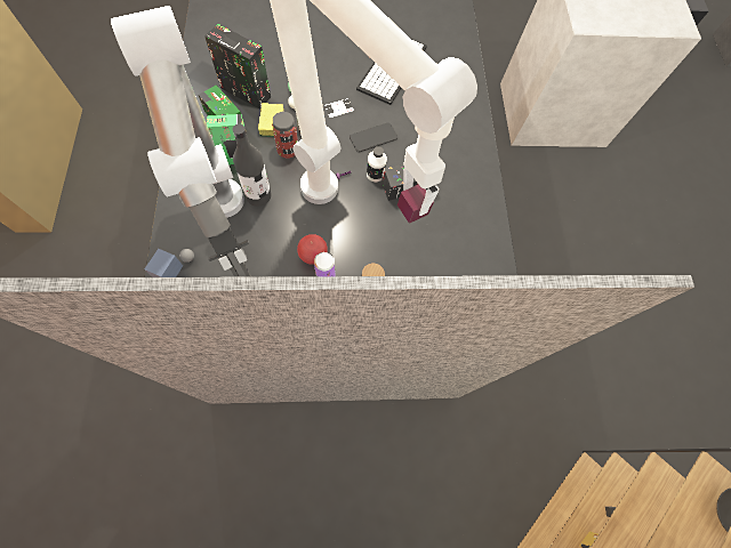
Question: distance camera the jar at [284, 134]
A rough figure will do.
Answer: Approximately 1.3 meters.

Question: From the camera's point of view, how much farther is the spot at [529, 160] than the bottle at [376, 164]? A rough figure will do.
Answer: 1.2 meters more distance.

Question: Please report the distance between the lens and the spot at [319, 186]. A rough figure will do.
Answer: It's 1.3 meters away.

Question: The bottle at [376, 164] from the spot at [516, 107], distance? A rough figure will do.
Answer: Estimated: 1.5 meters.

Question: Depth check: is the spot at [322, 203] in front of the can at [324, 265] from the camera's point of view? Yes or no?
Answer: no

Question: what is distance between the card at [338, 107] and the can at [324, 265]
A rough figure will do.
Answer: Just about 0.6 meters.

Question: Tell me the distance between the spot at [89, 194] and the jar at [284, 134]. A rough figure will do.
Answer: approx 1.5 meters

